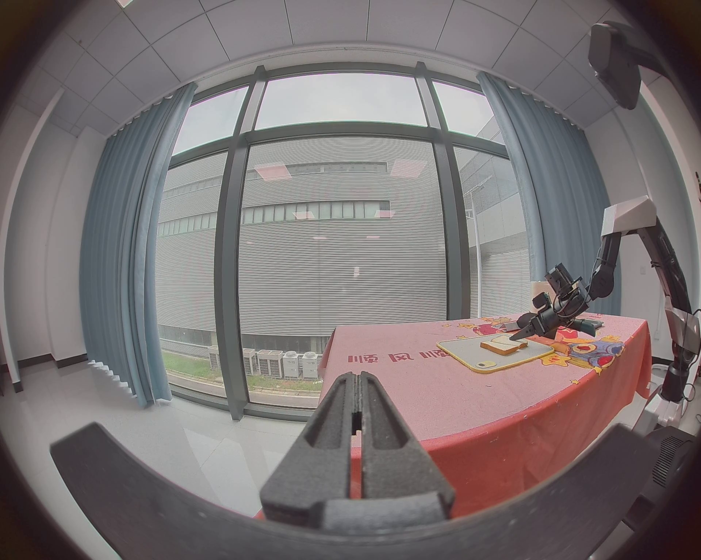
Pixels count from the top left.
Q: Next, the distance between pixel (188, 397) and pixel (277, 129). I need it in meters. Roughly is fine. Leave out the unit.
A: 2.13
Q: Depth of pixel (183, 315) from the viewer (meters)? Roughly is fine. Leave out the unit.
A: 1.12
Q: I want to know how far pixel (188, 397) is from the camera. I need it in meters. Roughly is fine. Leave out the unit.
A: 1.04
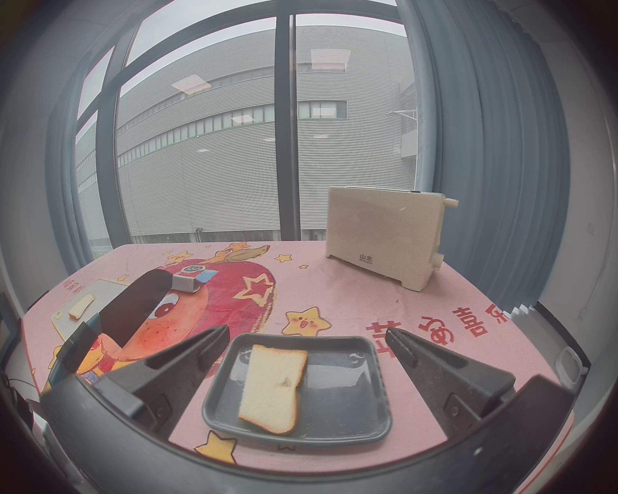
Q: Next, the distance between pixel (377, 184) and pixel (260, 389). I need it in meters. Roughly is fine. Leave out the unit.
A: 0.89
Q: Depth of pixel (377, 184) from the viewer (meters)? Roughly is fine. Leave out the unit.
A: 0.78
Q: I want to know how far pixel (366, 355) is from the camera. I need it in meters. Roughly is fine. Leave out the unit.
A: 0.16
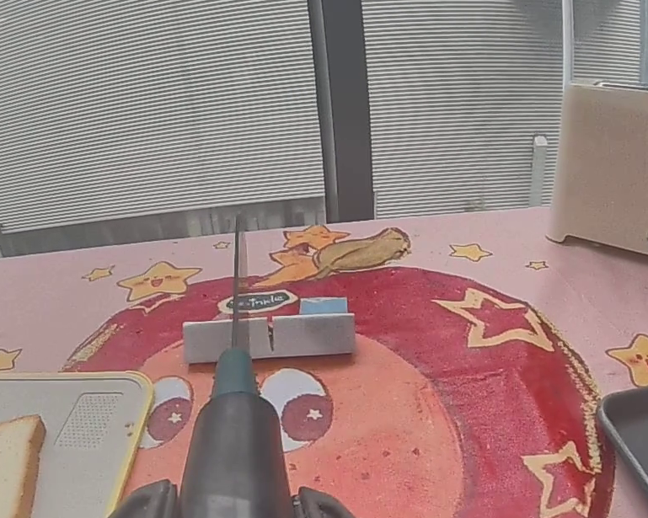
Q: Next, the distance between pixel (345, 61) and pixel (93, 282). I need it in meters. Roughly is fine. Leave out the unit.
A: 0.53
Q: Depth of pixel (312, 446) from the viewer (meters)? Roughly is fine. Leave out the unit.
A: 0.22
Q: I want to know how far pixel (538, 374) is from the camera. I need it in meters. Roughly is fine. Leave out the unit.
A: 0.27
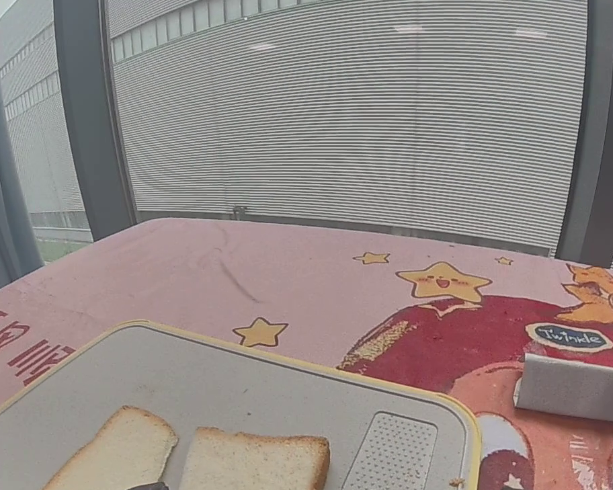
Q: Next, the distance between pixel (413, 210) and pixel (257, 391). I need it in meters. Roughly is fine. Leave out the unit.
A: 0.74
Q: Depth of pixel (376, 36) from the viewer (meters)? Roughly is fine. Leave out the unit.
A: 0.74
Q: I want to know how far pixel (156, 128) is from the camera. I need it in meters. Roughly is fine. Leave out the unit.
A: 1.14
